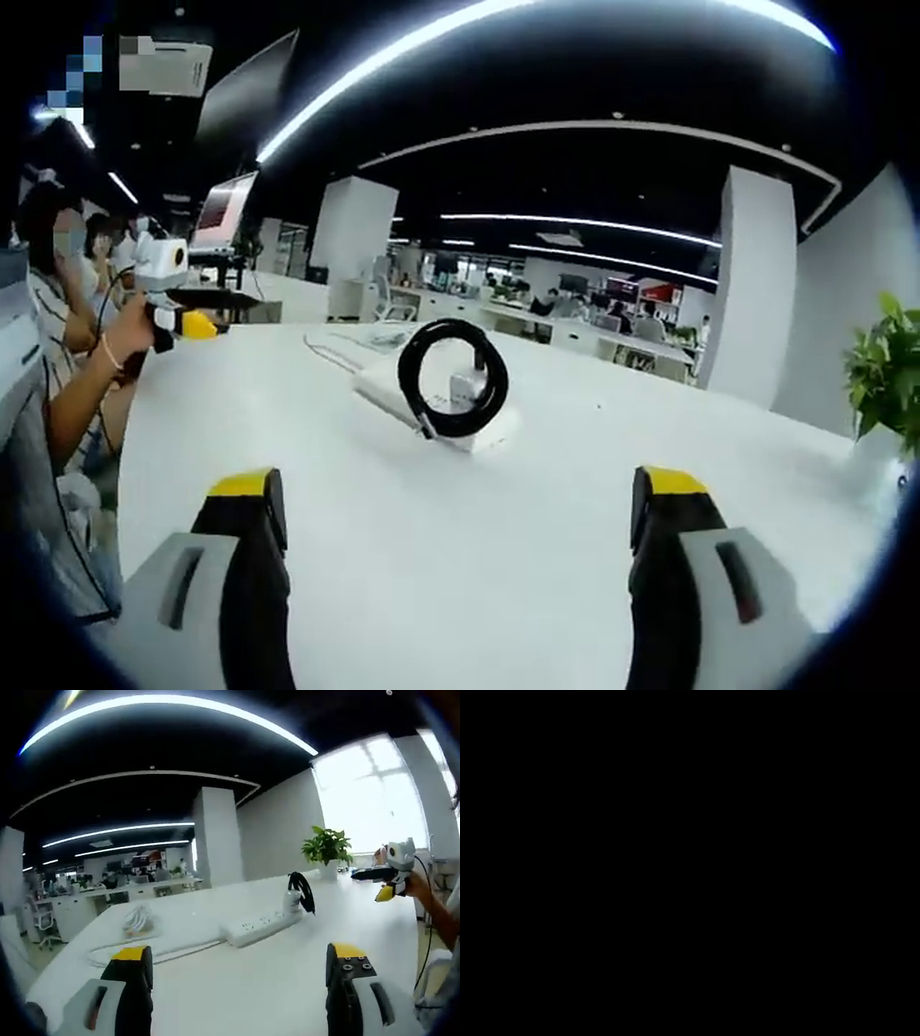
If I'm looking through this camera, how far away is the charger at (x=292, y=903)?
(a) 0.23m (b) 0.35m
(b)
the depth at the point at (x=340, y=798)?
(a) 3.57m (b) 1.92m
(b)
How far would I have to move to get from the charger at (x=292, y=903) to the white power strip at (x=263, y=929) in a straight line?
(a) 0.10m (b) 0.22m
(a)
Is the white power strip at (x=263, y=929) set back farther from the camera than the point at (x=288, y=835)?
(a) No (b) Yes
(a)
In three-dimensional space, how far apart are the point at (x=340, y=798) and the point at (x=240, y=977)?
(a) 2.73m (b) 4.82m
(a)
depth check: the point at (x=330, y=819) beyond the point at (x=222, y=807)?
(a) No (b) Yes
(a)
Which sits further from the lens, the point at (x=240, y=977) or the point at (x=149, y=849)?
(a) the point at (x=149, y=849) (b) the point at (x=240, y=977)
(a)
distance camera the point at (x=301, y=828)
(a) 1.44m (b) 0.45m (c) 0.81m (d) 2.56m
(d)
